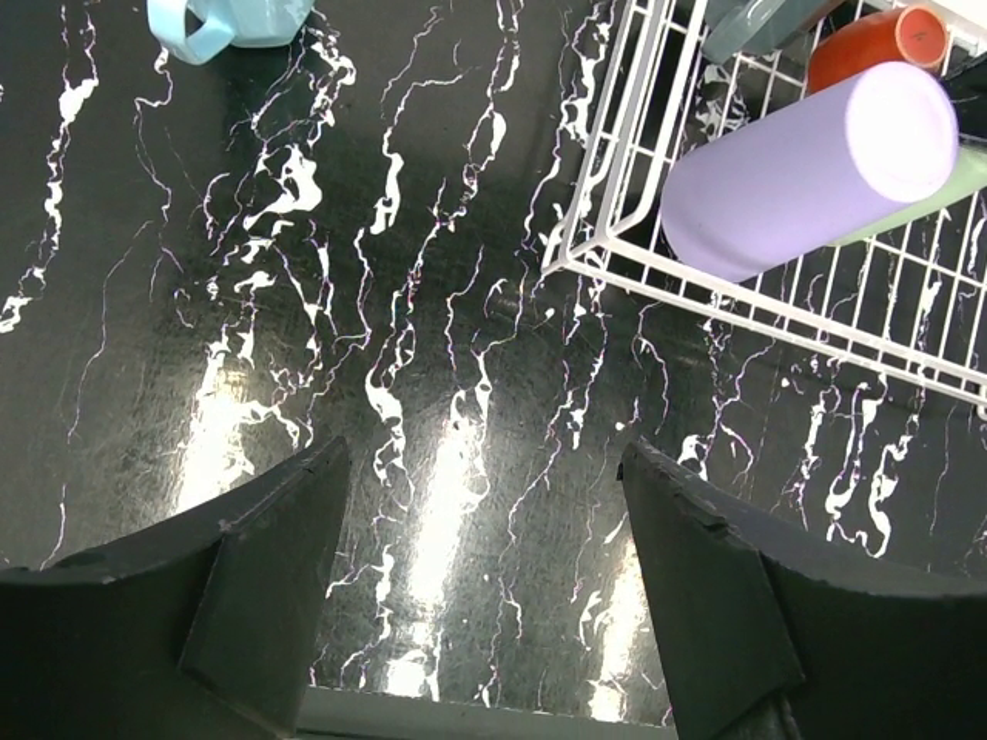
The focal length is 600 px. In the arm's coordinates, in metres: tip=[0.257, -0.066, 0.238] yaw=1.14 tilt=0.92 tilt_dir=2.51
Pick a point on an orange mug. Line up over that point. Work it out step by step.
Orange mug: pixel (910, 34)
Going straight down, the gripper lands at: (398, 417)
Error right in the picture: about 0.283 m
Error up in the picture: about 0.227 m
Picture right, in the arm's axes = (cos(yaw), sin(yaw)) = (cos(1.14), sin(1.14)) = (0.418, 0.909)
Picture up, in the arm's axes = (-sin(yaw), cos(yaw)) = (-0.909, 0.418)
Move = error right * picture right + error up * picture up = 0.283 * (0.418, 0.909) + 0.227 * (-0.909, 0.418) = (-0.088, 0.352) m
Target = tip + move = (0.257, -0.066) + (-0.088, 0.352) = (0.169, 0.286) m
Length of the move = sqrt((-0.088)^2 + 0.352^2) = 0.363 m
Lined up already (within 0.02 m)? 0.363 >= 0.02, so no
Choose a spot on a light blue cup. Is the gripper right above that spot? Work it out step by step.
Light blue cup: pixel (255, 23)
Going straight down, the gripper lands at: (398, 417)
Error right in the picture: about -0.083 m
Error up in the picture: about 0.210 m
Picture right, in the arm's axes = (cos(yaw), sin(yaw)) = (cos(1.14), sin(1.14)) = (0.418, 0.909)
Picture up, in the arm's axes = (-sin(yaw), cos(yaw)) = (-0.909, 0.418)
Move = error right * picture right + error up * picture up = -0.083 * (0.418, 0.909) + 0.210 * (-0.909, 0.418) = (-0.226, 0.012) m
Target = tip + move = (0.257, -0.066) + (-0.226, 0.012) = (0.031, -0.054) m
Length of the move = sqrt((-0.226)^2 + 0.012^2) = 0.226 m
Lined up (within 0.02 m)? 0.226 >= 0.02, so no
